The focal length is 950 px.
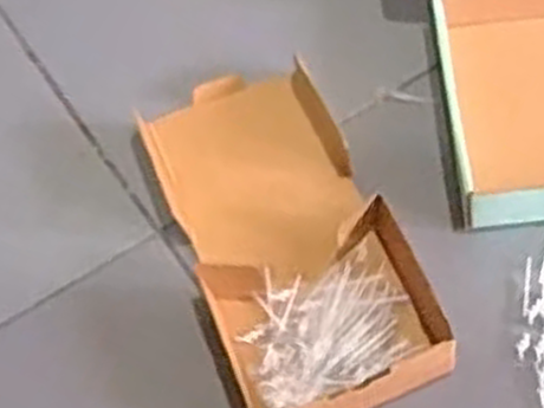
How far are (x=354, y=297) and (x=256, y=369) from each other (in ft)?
0.324

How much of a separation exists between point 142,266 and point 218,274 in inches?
2.66

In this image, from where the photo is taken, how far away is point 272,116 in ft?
2.937

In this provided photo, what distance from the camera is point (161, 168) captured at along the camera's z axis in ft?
2.910

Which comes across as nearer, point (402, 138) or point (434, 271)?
point (434, 271)

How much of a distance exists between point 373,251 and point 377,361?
101 mm

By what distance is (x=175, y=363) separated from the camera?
0.778 m

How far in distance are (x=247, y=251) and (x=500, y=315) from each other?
0.727 feet

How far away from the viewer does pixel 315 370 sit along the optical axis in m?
0.759

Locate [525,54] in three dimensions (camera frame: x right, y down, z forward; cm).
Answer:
(24.5, -14.5, 89.4)

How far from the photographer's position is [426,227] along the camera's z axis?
803 mm

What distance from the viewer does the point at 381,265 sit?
80.0cm

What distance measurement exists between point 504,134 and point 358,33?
17.7cm

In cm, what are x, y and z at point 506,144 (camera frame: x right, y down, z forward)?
(22.2, -5.6, 88.2)

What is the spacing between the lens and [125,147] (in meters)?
0.913

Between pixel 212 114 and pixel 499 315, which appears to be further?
pixel 212 114

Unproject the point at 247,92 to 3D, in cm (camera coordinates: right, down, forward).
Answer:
(-2.2, -10.6, 92.0)

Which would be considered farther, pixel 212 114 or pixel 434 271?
pixel 212 114

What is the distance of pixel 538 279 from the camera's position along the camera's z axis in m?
0.770

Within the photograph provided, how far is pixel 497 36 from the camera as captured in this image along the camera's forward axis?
0.901 metres

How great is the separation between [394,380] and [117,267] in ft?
0.883
